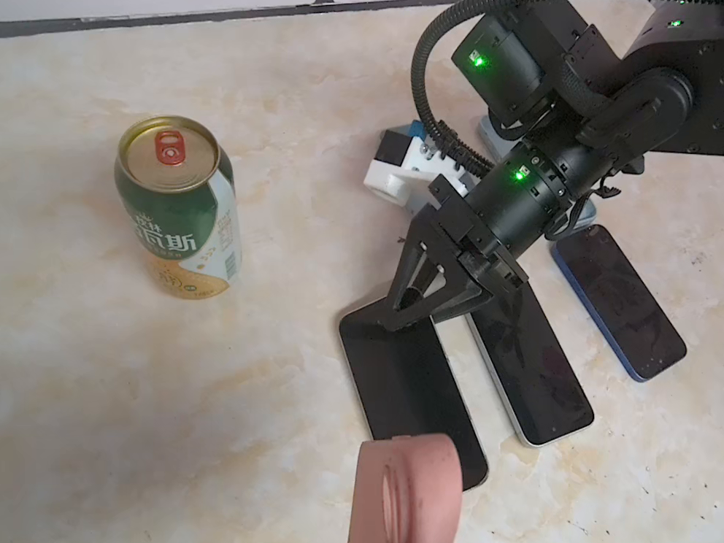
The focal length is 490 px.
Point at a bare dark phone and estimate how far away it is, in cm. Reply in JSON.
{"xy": [407, 390], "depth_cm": 37.4}
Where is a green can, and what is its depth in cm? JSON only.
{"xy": [174, 175], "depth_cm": 28.0}
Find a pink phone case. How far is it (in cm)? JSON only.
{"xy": [407, 497], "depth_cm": 9.7}
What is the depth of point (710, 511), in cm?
40.0
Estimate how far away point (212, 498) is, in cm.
31.6
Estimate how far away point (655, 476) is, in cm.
40.2
